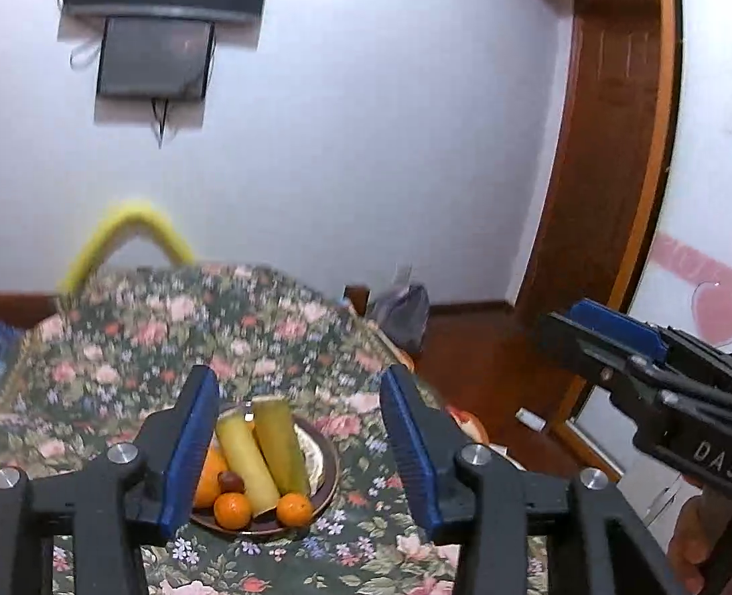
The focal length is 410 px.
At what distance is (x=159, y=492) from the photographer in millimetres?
69

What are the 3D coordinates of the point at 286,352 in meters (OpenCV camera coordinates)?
(-0.133, 0.094, 0.691)

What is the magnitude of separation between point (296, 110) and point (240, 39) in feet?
1.18

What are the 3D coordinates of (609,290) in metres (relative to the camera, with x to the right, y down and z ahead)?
(1.264, -0.015, 1.860)

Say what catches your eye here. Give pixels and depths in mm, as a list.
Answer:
- wooden door (616, 134): 1719 mm

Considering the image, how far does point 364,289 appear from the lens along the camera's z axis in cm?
120.3

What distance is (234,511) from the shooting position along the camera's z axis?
12.75 inches

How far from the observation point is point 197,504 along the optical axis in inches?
12.97

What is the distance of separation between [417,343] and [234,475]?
4.629 feet

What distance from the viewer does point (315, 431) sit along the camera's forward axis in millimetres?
477

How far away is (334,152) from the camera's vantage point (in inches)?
64.05

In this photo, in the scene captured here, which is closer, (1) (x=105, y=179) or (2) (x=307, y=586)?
(2) (x=307, y=586)

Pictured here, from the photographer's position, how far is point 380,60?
1.53 metres

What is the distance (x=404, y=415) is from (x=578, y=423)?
1.62 m

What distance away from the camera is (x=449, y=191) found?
6.538ft

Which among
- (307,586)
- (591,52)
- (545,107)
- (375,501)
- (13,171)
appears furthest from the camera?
(545,107)

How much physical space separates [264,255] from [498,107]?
1.41m

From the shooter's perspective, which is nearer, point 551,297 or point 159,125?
point 159,125
